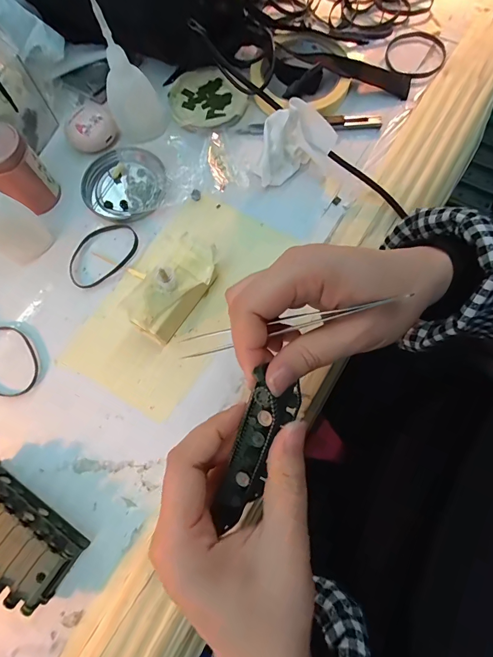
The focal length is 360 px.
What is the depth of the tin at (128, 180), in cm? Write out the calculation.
Opposite edges: (80, 185), (166, 185)
Real size ≈ 8.2 cm
Size in the image = 166 - 80 = 86 px
Distance from the camera = focal length × real size / size in the image = 360 × 8.2 / 86 = 34.3 cm
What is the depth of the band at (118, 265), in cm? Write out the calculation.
Opposite edges: (69, 277), (133, 229)
Real size ≈ 7.2 cm
Size in the image = √((133 - 69)² + (277 - 229)²) = 80 px
Distance from the camera = focal length × real size / size in the image = 360 × 7.2 / 80 = 32.4 cm
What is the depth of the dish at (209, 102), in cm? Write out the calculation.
Opposite edges: (167, 99), (249, 99)
Real size ≈ 8.3 cm
Size in the image = 249 - 167 = 82 px
Distance from the camera = focal length × real size / size in the image = 360 × 8.3 / 82 = 36.4 cm
